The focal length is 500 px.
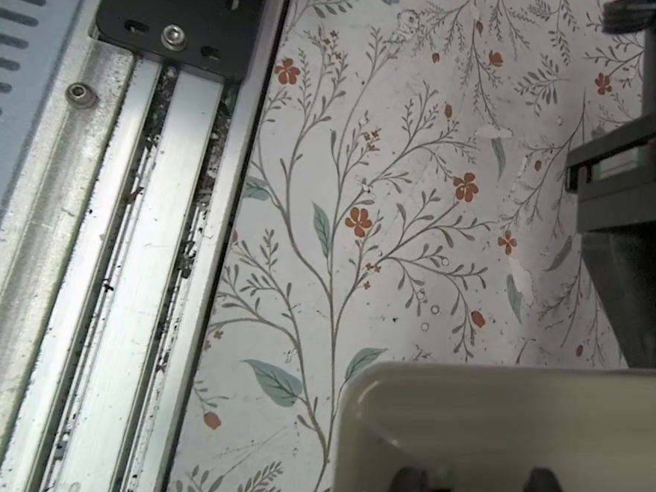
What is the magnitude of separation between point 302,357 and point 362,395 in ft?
0.624

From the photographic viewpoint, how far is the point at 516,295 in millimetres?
322

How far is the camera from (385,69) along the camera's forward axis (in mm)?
324

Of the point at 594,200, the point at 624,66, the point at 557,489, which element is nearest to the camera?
the point at 557,489

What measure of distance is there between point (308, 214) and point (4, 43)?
0.155m

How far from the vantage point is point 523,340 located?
318mm

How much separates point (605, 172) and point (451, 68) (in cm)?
22.4

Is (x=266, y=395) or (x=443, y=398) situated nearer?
(x=443, y=398)

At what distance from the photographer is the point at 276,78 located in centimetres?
30.9

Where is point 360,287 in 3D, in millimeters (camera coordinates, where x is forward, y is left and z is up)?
(301, -21, -22)

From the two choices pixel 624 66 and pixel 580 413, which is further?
pixel 624 66

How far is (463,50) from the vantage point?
0.339 m

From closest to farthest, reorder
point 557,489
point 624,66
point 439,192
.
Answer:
point 557,489 < point 439,192 < point 624,66

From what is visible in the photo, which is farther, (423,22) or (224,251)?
(423,22)

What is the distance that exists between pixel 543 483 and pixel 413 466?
1.02 inches

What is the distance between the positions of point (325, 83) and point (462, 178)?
0.103 m

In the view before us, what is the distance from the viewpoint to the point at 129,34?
28.9 cm

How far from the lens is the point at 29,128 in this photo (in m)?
0.282

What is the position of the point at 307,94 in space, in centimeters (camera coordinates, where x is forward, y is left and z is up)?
(31.2, 1.0, 8.5)

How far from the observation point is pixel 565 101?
1.160 ft

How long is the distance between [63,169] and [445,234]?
0.199 meters

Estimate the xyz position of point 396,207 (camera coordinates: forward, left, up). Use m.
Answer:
(0.313, -0.044, 0.022)

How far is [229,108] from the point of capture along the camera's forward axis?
0.999ft
